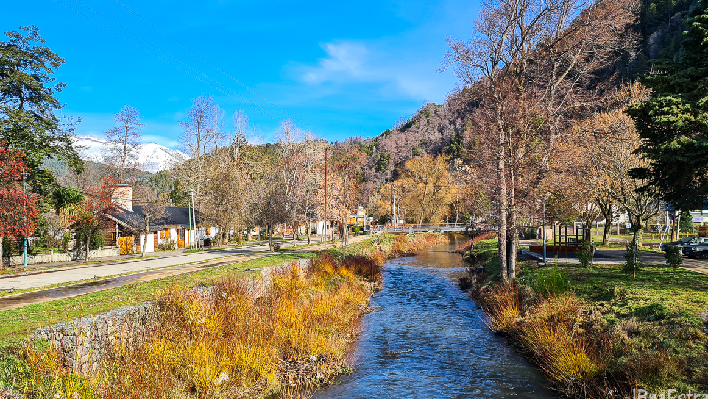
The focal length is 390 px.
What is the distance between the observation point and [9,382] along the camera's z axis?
555 centimetres

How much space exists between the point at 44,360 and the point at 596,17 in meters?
23.0

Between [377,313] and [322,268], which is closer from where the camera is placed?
[377,313]

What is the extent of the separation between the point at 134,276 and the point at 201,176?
36.6m

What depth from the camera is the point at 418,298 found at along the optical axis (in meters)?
19.4

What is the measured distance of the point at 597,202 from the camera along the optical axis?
29.4 m

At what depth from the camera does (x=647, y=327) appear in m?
8.90

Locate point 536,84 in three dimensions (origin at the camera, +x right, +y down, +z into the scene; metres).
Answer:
(9.18, -5.78, 19.99)

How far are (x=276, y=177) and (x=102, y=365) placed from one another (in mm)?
50759

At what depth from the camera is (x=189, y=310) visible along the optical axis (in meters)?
8.20

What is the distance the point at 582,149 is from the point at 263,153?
63538mm

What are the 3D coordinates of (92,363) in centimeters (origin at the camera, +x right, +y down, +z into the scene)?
(-406, 255, 604)

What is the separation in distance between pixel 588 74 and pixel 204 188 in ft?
153

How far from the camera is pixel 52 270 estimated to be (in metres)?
23.8

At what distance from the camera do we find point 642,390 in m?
7.11

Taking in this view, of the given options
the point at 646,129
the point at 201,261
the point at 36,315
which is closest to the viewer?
the point at 36,315

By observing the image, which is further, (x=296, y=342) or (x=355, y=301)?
(x=355, y=301)

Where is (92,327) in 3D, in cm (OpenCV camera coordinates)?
(-443, 217, 661)

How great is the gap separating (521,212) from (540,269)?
2600 millimetres

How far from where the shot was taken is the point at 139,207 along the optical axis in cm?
4630

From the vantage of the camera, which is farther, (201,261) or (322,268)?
(201,261)

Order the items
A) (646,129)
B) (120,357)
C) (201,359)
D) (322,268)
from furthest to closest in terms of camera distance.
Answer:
(322,268)
(646,129)
(201,359)
(120,357)

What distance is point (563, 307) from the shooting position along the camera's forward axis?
11257mm
